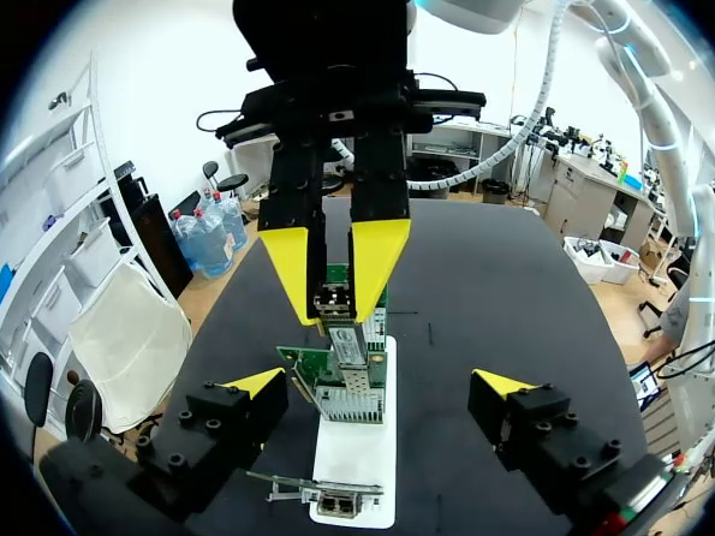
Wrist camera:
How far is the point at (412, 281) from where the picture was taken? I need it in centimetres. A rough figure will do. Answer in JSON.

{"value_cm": 39}

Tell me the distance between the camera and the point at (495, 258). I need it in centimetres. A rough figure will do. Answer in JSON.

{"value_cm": 42}

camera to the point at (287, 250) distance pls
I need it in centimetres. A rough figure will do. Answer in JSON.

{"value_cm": 10}

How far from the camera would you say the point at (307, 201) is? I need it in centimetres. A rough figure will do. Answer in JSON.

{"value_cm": 10}

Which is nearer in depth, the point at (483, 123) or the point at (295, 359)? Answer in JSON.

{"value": "point at (295, 359)"}

